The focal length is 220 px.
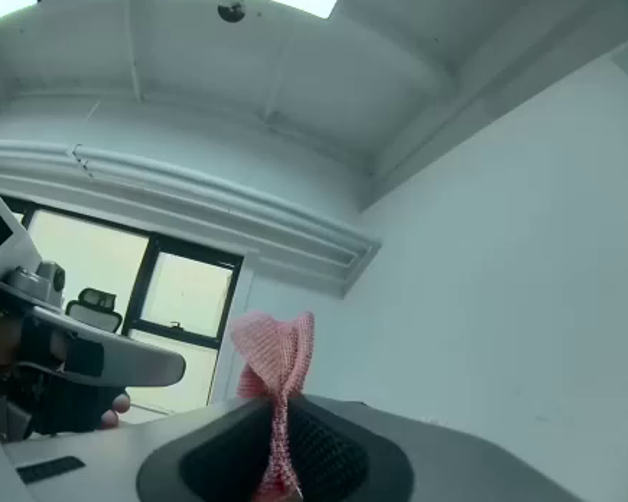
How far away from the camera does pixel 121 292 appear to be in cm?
166.9

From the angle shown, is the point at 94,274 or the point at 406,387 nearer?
the point at 406,387

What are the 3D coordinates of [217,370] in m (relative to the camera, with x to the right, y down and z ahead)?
(-0.838, 1.042, 1.626)

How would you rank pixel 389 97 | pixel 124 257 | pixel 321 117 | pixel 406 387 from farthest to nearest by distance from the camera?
pixel 321 117 > pixel 389 97 > pixel 124 257 > pixel 406 387

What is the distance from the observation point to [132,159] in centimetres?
130.8

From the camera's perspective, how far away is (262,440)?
3.03 inches

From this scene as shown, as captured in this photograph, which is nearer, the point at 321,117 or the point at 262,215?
the point at 262,215

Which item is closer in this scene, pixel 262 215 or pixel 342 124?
pixel 262 215

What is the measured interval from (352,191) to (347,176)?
20.7 cm

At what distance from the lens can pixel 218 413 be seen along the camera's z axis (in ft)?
0.212

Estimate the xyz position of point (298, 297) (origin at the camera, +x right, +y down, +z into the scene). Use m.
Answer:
(-0.151, 0.461, 2.128)

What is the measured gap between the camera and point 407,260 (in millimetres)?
1662

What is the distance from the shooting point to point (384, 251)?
196.0 cm

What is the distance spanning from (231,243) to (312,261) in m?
0.848

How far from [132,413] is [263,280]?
1833 mm

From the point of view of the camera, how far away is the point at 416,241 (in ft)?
5.385

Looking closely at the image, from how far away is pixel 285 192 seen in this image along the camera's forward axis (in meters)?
2.280

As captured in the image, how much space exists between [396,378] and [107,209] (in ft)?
9.309

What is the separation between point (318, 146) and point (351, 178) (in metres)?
0.567

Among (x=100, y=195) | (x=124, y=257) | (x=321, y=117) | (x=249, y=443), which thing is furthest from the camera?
(x=321, y=117)

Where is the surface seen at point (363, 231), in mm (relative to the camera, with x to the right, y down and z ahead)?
(436, -176, 1983)

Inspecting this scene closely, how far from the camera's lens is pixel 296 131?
8.686 ft

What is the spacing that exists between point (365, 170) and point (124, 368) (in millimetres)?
3138
